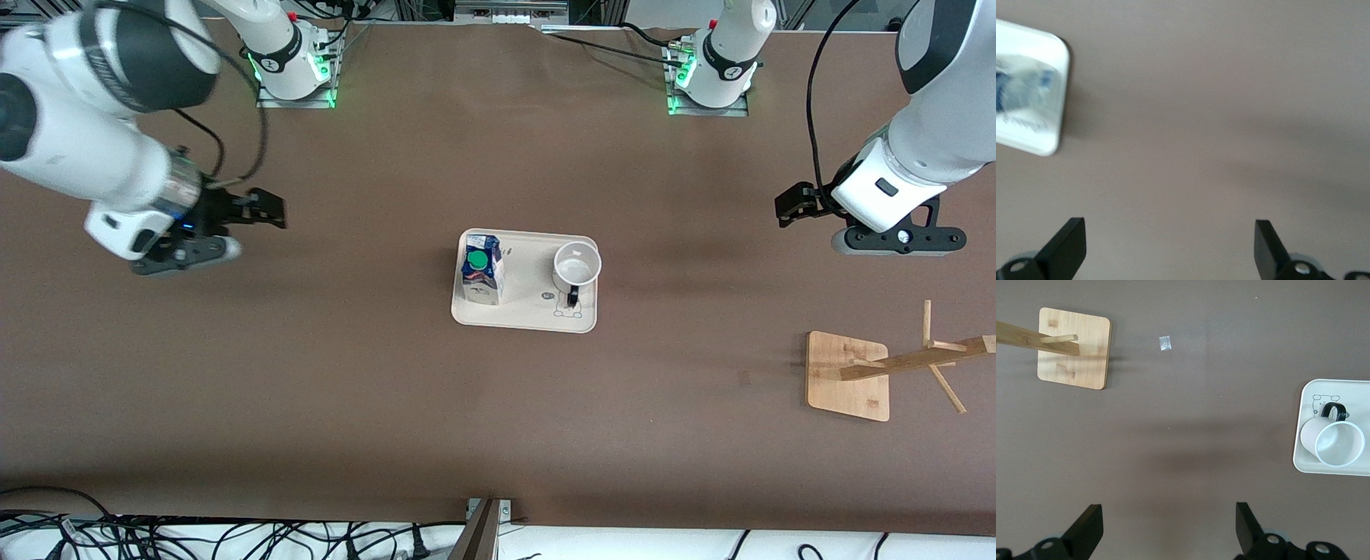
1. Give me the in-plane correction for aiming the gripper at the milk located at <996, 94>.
Left by 25 cm, then up by 7 cm
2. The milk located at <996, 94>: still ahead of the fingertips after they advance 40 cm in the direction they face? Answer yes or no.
No
